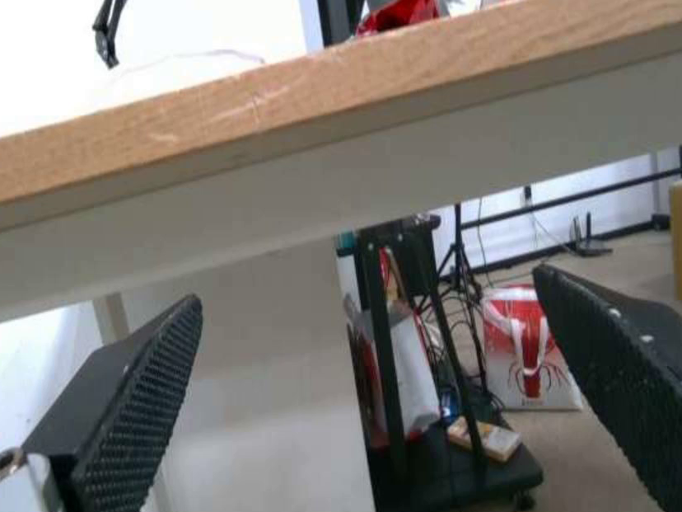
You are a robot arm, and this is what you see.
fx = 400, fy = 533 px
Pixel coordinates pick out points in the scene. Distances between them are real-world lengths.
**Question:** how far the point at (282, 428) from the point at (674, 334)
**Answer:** 89.9 cm

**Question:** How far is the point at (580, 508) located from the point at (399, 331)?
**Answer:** 55.2 cm

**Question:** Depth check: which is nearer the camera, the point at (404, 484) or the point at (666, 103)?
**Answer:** The point at (666, 103)

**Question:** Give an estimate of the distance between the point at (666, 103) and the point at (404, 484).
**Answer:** 98.7 cm

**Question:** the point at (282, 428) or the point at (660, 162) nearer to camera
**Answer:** The point at (282, 428)

